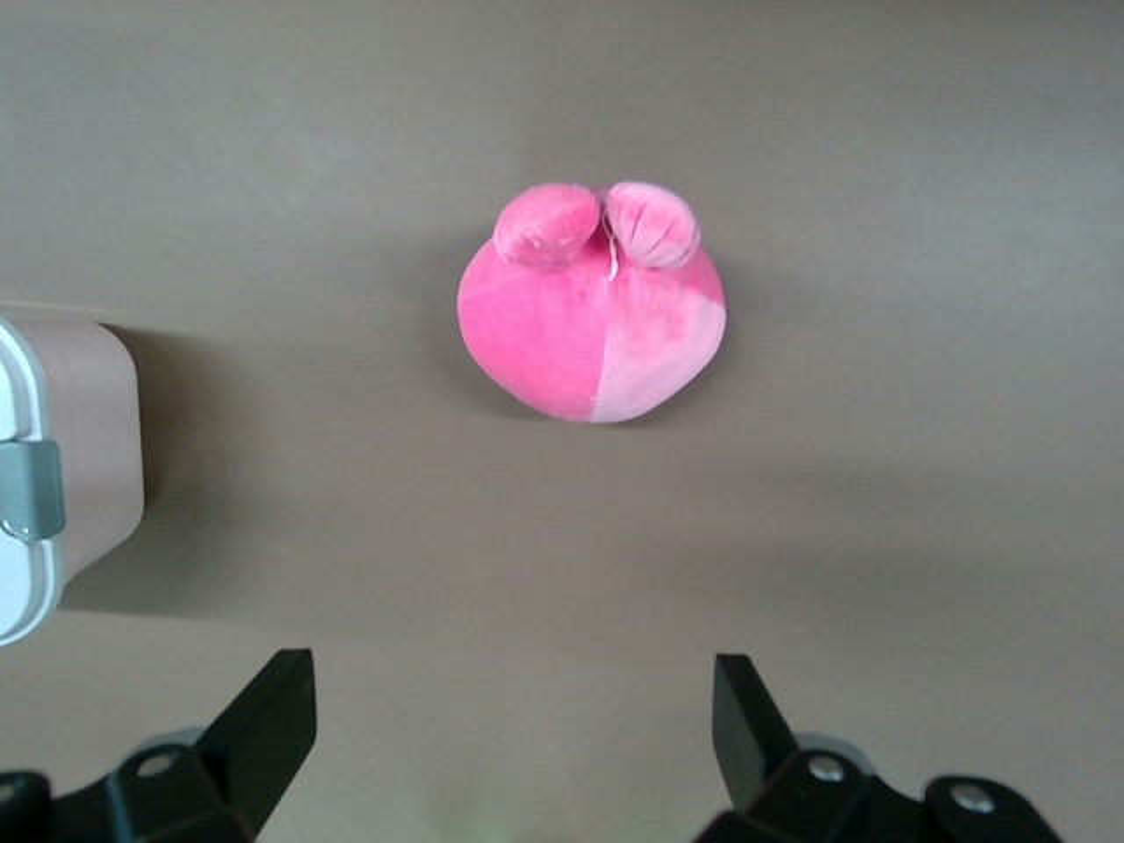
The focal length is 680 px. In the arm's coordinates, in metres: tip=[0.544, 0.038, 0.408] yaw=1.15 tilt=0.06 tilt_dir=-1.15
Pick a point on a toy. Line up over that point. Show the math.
Toy: at (590, 306)
Spot straight below the gripper: (568, 417)
Offset right in the picture ≈ 0.018 m
Offset up in the picture ≈ 0.089 m
Picture right, in the arm's axes = (cos(yaw), sin(yaw)) = (cos(1.15), sin(1.15)) = (0.408, 0.913)
Picture up, in the arm's axes = (-sin(yaw), cos(yaw)) = (-0.913, 0.408)
Move = offset right * picture right + offset up * picture up = 0.018 * (0.408, 0.913) + 0.089 * (-0.913, 0.408) = (-0.074, 0.053) m
Target = tip + move = (0.544, 0.038) + (-0.074, 0.053) = (0.470, 0.091) m
Length of the move = sqrt((-0.074)^2 + 0.053^2) = 0.091 m
Lined up before the move (within 0.02 m)? 0.091 >= 0.02, so no
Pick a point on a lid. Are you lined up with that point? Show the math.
Lid: at (32, 517)
Spot straight below the gripper: (568, 417)
Offset right in the picture ≈ -0.325 m
Offset up in the picture ≈ -0.035 m
Picture right, in the arm's axes = (cos(yaw), sin(yaw)) = (cos(1.15), sin(1.15)) = (0.408, 0.913)
Picture up, in the arm's axes = (-sin(yaw), cos(yaw)) = (-0.913, 0.408)
Move = offset right * picture right + offset up * picture up = -0.325 * (0.408, 0.913) + (-0.035) * (-0.913, 0.408) = (-0.101, -0.311) m
Target = tip + move = (0.544, 0.038) + (-0.101, -0.311) = (0.443, -0.273) m
Length of the move = sqrt((-0.101)^2 + (-0.311)^2) = 0.327 m
Lined up (within 0.02 m)? 0.327 >= 0.02, so no
